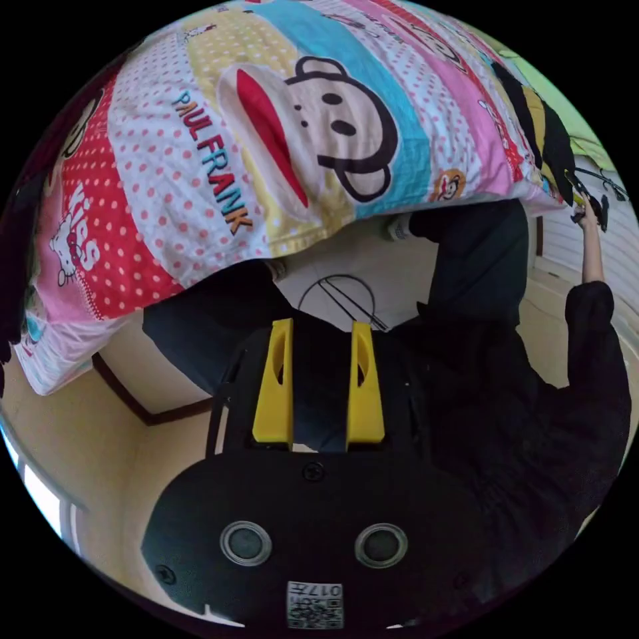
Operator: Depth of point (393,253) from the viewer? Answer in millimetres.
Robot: 835
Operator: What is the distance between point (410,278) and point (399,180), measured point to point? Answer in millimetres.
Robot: 844
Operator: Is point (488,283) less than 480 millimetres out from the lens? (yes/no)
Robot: yes
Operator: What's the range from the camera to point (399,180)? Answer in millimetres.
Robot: 162
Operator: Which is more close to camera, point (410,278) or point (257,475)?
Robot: point (257,475)
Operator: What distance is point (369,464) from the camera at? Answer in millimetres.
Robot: 47
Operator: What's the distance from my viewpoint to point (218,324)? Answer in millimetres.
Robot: 195
